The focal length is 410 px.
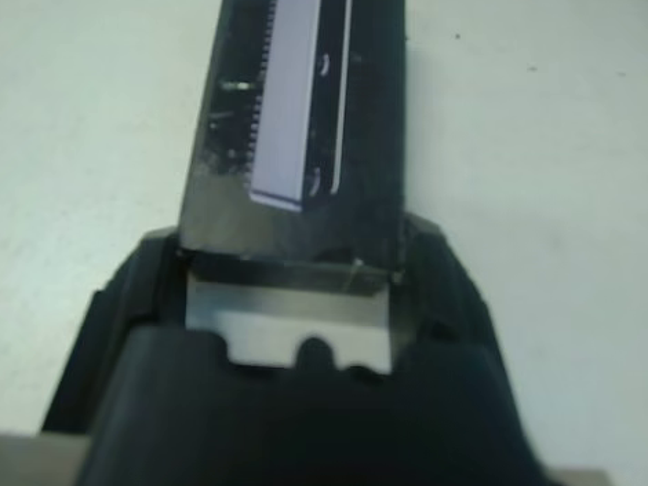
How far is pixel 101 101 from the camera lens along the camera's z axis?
14.2cm

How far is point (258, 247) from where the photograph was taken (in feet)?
0.296

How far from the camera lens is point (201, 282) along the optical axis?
0.368ft

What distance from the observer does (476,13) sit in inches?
7.15

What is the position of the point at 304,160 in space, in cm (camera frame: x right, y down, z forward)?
(-0.5, -2.0, 9.8)

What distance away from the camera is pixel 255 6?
0.114 meters

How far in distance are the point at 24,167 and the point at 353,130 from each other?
0.109m

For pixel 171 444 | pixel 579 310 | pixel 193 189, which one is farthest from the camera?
pixel 579 310

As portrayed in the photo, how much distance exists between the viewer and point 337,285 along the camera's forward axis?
9.9 centimetres

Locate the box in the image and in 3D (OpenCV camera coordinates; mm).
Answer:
(378, 136), at (13, -26, 102)

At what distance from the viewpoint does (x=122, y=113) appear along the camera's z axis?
0.141m

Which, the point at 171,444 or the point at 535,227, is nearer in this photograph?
the point at 171,444

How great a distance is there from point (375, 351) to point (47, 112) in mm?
138

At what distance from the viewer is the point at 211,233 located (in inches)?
3.58

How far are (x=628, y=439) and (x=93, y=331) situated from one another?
0.422ft

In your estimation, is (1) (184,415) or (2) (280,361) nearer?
(1) (184,415)

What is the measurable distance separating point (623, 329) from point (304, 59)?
0.378 feet

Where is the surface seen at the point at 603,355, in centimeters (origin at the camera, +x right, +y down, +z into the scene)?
(7.6, 3.1, 11.7)
